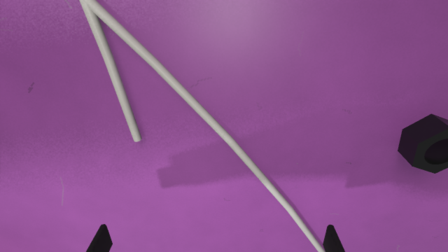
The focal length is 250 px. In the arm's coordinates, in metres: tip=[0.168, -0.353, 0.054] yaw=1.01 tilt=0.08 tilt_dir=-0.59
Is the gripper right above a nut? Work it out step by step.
Nut: pixel (422, 139)
Where the gripper would land: (219, 181)
Offset right in the picture ≈ 0.102 m
Offset up in the picture ≈ 0.041 m
Picture right, in the arm's axes = (cos(yaw), sin(yaw)) = (cos(1.01), sin(1.01)) = (0.532, 0.847)
Picture up, in the arm's axes = (-sin(yaw), cos(yaw)) = (-0.847, 0.532)
Move = offset right * picture right + offset up * picture up = 0.102 * (0.532, 0.847) + 0.041 * (-0.847, 0.532) = (0.020, 0.108) m
Goal = tip + move = (0.168, -0.353) + (0.020, 0.108) = (0.188, -0.245) m
Length of the move = sqrt(0.020^2 + 0.108^2) = 0.110 m
Lined up (within 0.02 m)? 0.110 >= 0.02, so no
